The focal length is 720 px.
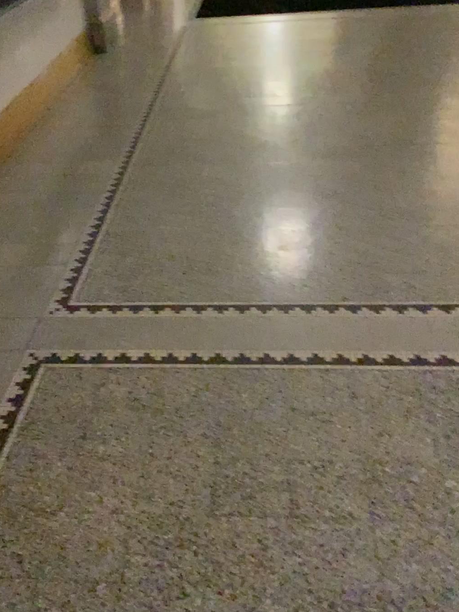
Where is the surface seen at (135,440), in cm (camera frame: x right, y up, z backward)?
(-27, -39, -212)

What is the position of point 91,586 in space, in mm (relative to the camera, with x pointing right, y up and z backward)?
(-320, -649, -1711)

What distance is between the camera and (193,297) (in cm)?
276

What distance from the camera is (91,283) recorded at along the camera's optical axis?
2864mm

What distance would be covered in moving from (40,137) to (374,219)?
2189 mm

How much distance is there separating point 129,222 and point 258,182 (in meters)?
0.75

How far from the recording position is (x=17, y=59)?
451 centimetres

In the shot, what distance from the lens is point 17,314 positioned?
8.82 feet

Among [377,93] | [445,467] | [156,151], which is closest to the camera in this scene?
[445,467]

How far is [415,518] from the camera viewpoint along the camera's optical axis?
6.10 feet

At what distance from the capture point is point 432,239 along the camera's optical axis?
3091 mm

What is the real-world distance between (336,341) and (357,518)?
0.74 m

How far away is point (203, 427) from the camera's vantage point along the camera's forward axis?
2166 millimetres

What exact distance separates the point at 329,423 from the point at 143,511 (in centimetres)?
61

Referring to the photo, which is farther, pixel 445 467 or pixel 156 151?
pixel 156 151

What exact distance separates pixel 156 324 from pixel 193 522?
2.97ft

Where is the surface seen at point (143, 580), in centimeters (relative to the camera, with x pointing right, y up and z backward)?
(-20, -64, -172)

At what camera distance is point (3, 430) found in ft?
7.09

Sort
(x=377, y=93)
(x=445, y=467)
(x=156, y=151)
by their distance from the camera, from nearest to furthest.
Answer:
1. (x=445, y=467)
2. (x=156, y=151)
3. (x=377, y=93)

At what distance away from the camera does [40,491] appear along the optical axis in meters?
1.96

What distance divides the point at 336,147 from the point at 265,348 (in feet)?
6.23
